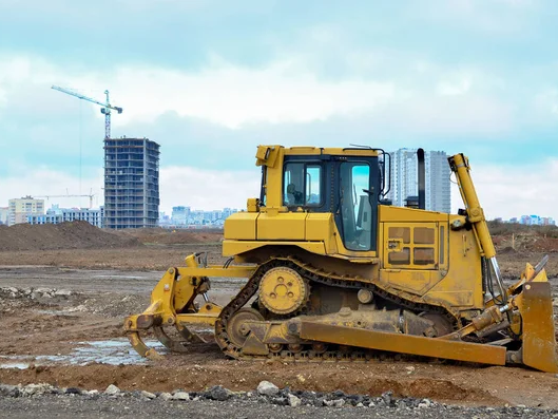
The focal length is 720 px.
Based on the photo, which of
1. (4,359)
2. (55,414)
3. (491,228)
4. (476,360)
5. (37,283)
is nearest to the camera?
(55,414)

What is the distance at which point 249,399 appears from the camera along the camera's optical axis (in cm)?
816

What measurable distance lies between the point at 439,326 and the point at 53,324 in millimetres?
8995

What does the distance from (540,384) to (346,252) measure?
3313 millimetres

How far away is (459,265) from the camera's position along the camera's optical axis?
36.1ft

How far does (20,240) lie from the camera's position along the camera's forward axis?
53133 millimetres

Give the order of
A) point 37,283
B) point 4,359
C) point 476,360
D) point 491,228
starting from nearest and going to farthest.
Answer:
point 476,360 < point 4,359 < point 37,283 < point 491,228

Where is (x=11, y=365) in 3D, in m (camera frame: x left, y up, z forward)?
(4.18, -2.43, 11.35)

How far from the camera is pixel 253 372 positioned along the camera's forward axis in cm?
966

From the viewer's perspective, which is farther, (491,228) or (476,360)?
(491,228)

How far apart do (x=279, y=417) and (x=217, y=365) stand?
11.1 ft

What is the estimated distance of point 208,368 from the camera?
32.7 feet

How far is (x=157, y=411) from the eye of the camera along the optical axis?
7.64 meters

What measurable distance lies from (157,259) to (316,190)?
3079 cm

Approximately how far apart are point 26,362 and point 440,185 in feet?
27.9

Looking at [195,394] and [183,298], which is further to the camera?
[183,298]

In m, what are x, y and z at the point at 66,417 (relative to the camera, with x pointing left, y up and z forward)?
(2.16, -2.11, 7.40)

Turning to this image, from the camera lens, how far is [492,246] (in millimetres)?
10915

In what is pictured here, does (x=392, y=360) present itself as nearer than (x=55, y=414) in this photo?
No

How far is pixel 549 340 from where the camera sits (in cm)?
1001

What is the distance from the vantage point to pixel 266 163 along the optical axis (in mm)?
11225

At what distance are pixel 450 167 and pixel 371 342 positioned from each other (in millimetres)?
3059

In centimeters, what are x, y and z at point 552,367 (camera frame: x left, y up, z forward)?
(-380, -220, 997)
